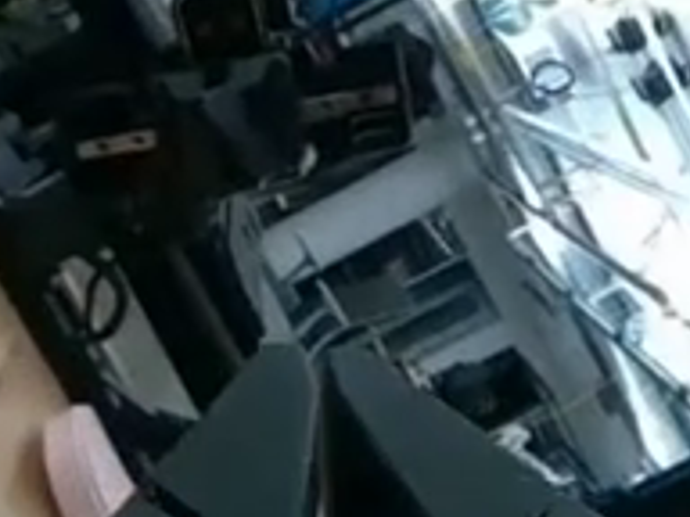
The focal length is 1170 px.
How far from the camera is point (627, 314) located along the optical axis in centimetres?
463.0

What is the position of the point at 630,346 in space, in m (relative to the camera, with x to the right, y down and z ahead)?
(1.076, 0.329, 4.628)

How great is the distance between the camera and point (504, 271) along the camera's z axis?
182.61 inches

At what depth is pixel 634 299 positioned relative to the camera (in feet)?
15.176

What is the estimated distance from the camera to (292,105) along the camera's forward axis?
2.377 feet

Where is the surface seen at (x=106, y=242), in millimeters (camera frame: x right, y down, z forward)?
(-169, -12, 806)

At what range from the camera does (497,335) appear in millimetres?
4618

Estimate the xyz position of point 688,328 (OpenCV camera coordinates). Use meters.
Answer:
(1.282, 0.257, 4.595)

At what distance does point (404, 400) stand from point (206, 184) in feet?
2.253

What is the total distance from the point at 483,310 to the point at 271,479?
457.5 cm

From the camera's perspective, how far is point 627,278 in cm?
463.1

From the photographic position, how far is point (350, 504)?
8.9cm

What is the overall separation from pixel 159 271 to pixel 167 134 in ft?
0.519

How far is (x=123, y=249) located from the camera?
82.3 cm

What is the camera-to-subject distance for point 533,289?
4640 mm
